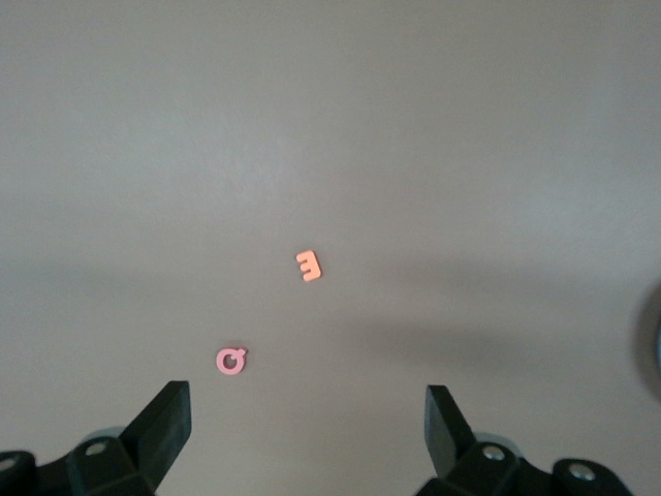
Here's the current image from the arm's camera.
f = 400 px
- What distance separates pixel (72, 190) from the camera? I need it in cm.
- 47 centimeters.
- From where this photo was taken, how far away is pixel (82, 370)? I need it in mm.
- 488 millimeters.
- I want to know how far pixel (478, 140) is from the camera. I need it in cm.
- 44 centimeters.
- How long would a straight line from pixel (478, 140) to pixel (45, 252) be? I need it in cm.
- 52 centimeters.
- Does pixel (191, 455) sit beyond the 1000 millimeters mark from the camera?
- No.
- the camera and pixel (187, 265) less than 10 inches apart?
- No.
